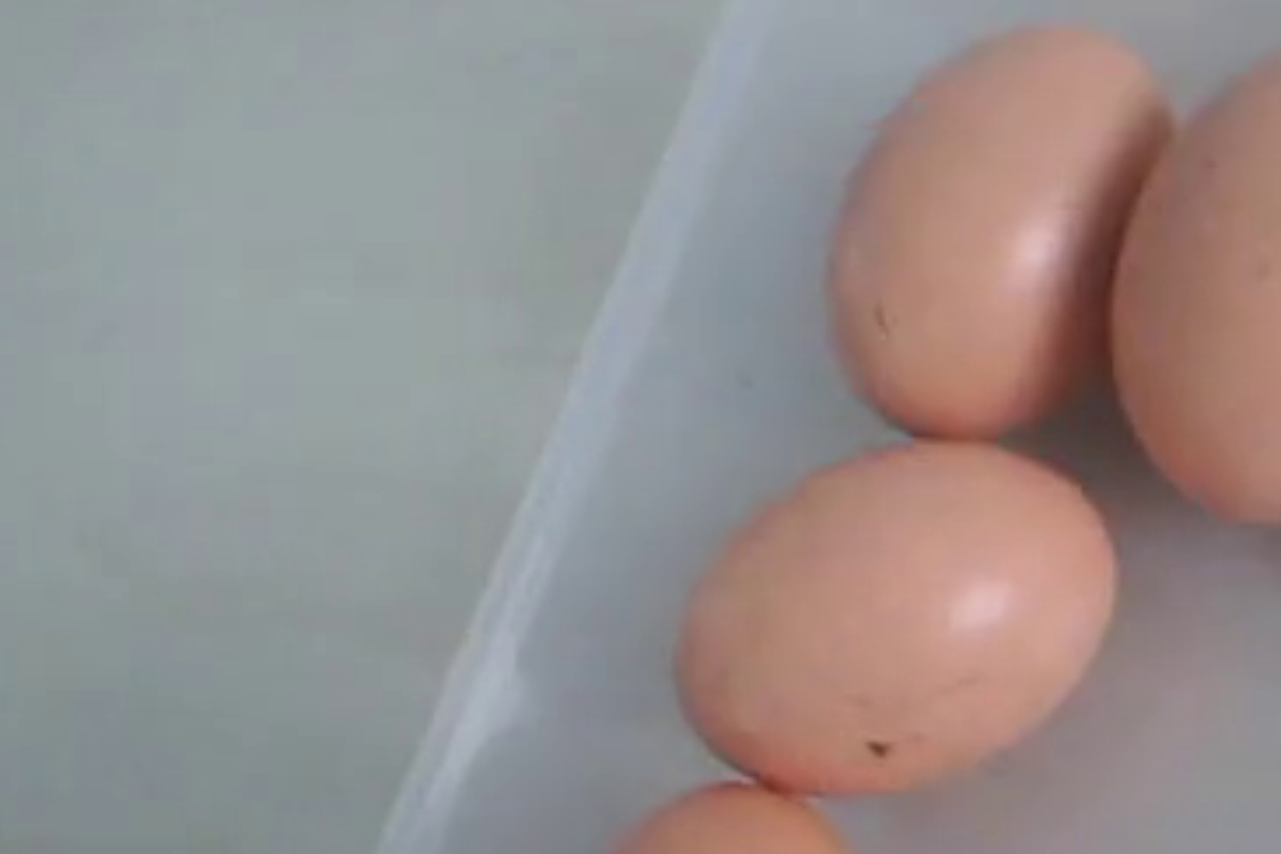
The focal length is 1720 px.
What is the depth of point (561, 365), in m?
0.31
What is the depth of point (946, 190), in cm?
20.5
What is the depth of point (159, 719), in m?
0.33
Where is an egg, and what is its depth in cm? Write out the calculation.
Pixel: (978, 236)
Edges: (930, 432), (1045, 29)
Span in the image = sqrt((1045 - 930)**2 + (432 - 29)**2) = 419 px
Actual span ~ 5.1 cm
Depth = focal length * actual span / span in the image = 1720 * 5.1 / 419 = 20.9 cm
